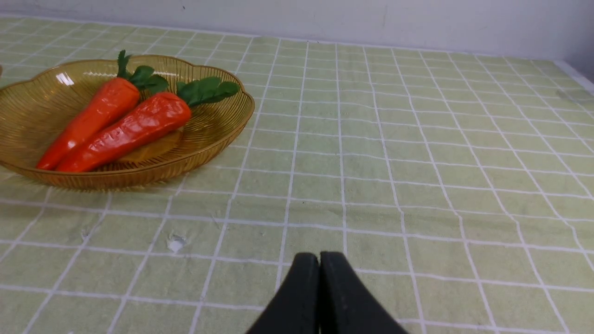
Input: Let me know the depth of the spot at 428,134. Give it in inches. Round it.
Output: 19 in
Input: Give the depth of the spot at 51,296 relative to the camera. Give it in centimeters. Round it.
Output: 27 cm
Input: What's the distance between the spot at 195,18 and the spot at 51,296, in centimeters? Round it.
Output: 56 cm
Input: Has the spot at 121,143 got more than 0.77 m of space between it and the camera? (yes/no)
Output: No
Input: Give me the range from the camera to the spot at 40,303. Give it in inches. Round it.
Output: 11 in
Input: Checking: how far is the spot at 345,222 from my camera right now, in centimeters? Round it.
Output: 36 cm
